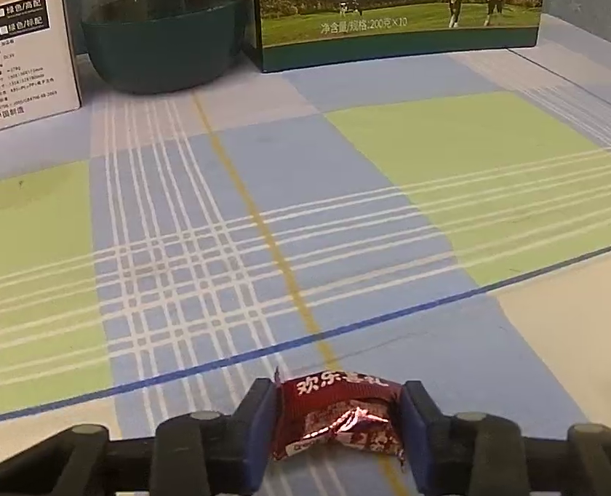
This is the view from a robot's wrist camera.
What is the depth value of the point at (291,424)? about 14.6 centimeters
What's the z-distance of the point at (110,221) from the camera? about 25.1 centimeters
Who's farther from the camera here, the point at (294,192) or the point at (268,409)? the point at (294,192)
Estimate, in the real 3D scene, the distance from the point at (110,221) to the point at (291,424). about 15.2 centimeters
How far does the point at (268,409) sit from the point at (294,192)? about 15.5 centimeters
Would you say the point at (258,300) sits under 30 centimeters away from the camera? yep
Between the point at (258,300) and the point at (16,448), how far is it? about 10.6 centimeters
What's the depth of the point at (16,448) in this frame? about 15.5 centimeters
